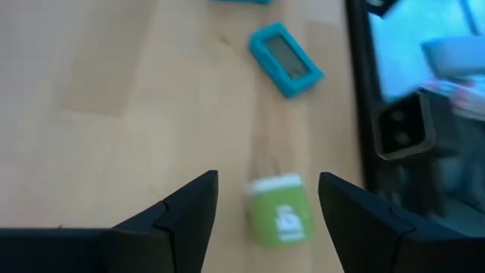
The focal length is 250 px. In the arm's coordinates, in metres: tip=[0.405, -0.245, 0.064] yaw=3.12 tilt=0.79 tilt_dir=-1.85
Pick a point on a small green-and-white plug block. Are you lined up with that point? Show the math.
Small green-and-white plug block: at (280, 214)
Where the gripper would land if lowered vertically: (235, 204)
Offset right in the picture: about 0.020 m
Offset up in the picture: about -0.011 m
Picture right, in the arm's axes = (cos(yaw), sin(yaw)) = (cos(3.12), sin(3.12)) = (-1.000, 0.022)
Picture up, in the arm's axes = (-sin(yaw), cos(yaw)) = (-0.022, -1.000)
Move = offset right * picture right + offset up * picture up = 0.020 * (-1.000, 0.022) + (-0.011) * (-0.022, -1.000) = (-0.020, 0.011) m
Target = tip + move = (0.405, -0.245) + (-0.020, 0.011) = (0.385, -0.234) m
Distance to move = sqrt((-0.020)^2 + 0.011^2) = 0.023 m
Lined up (within 0.02 m)? 0.023 >= 0.02, so no
